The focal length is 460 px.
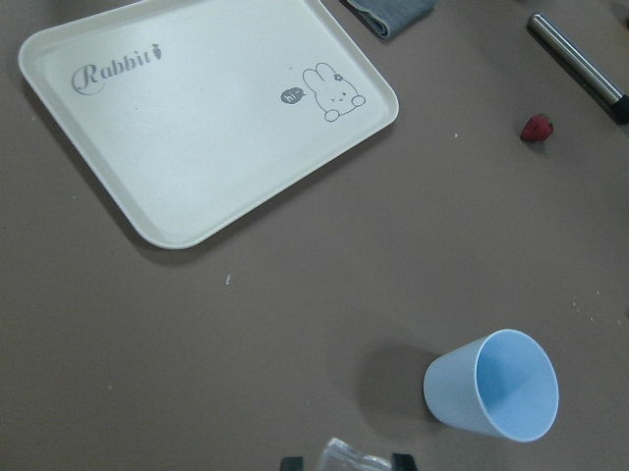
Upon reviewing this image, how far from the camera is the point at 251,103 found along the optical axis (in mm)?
435

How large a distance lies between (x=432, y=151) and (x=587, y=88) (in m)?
0.330

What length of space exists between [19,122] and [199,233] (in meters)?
0.160

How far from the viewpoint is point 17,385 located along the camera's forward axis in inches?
11.45

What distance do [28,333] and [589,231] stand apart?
577 millimetres

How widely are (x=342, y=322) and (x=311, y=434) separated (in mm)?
92

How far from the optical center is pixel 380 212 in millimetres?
444

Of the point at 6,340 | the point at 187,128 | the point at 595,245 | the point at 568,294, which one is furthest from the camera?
the point at 595,245

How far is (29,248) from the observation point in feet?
1.056

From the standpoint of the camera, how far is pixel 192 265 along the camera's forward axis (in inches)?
14.15

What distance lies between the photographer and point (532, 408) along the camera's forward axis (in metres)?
0.349

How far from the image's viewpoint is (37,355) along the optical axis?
30.1cm

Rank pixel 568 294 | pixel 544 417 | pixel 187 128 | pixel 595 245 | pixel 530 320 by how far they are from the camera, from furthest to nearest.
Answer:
pixel 595 245, pixel 568 294, pixel 530 320, pixel 187 128, pixel 544 417

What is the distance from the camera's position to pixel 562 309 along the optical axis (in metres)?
0.484

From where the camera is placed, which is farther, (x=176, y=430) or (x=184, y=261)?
(x=184, y=261)

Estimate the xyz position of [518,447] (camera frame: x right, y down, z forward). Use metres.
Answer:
(0.181, 0.187, 0.405)

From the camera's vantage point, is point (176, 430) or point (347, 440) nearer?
point (176, 430)

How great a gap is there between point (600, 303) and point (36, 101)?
0.588 metres

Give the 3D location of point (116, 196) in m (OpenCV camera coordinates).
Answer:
(-0.152, -0.032, 0.350)

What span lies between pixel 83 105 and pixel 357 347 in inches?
11.88

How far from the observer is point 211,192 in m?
0.386

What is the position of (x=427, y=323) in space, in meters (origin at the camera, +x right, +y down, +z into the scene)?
(0.102, 0.078, 0.418)
